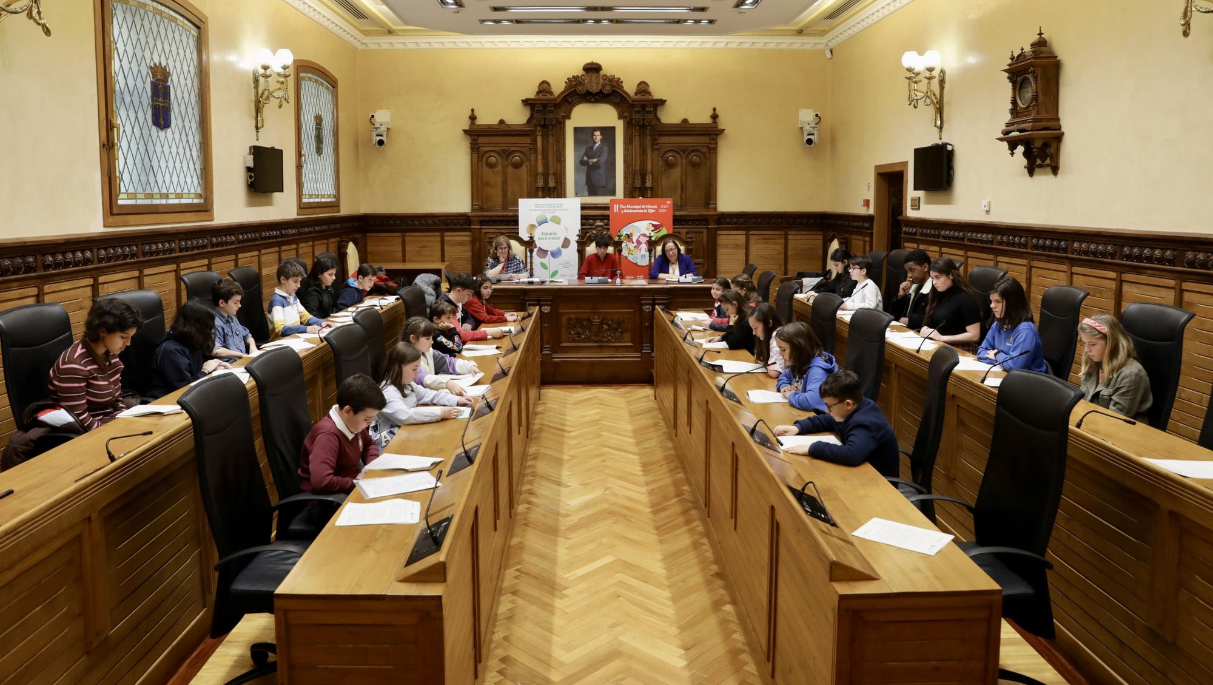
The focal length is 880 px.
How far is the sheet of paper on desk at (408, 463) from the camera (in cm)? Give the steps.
Edges: (371, 461), (439, 463)
True size ≈ 26.9 cm
Size in the image = √((439 - 371)² + (463 - 461)²) = 68 px
Depth = focal length · true size / size in the image = 880 · 26.9 / 68 = 348.1 cm
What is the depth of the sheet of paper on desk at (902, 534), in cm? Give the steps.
Edges: (862, 524), (947, 545)
True size ≈ 27.3 cm
Size in the image = √((947 - 862)² + (545 - 524)²) = 88 px
Depth = focal length · true size / size in the image = 880 · 27.3 / 88 = 273.0 cm
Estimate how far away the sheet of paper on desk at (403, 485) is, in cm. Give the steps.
Edges: (358, 489), (437, 479)
True size ≈ 29.0 cm
Size in the image = √((437 - 358)² + (489 - 479)²) = 80 px
Depth = focal length · true size / size in the image = 880 · 29.0 / 80 = 319.0 cm
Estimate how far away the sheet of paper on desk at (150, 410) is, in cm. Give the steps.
Edges: (116, 415), (183, 410)
True size ≈ 29.6 cm
Size in the image = √((183 - 116)² + (415 - 410)²) = 67 px
Depth = focal length · true size / size in the image = 880 · 29.6 / 67 = 388.8 cm
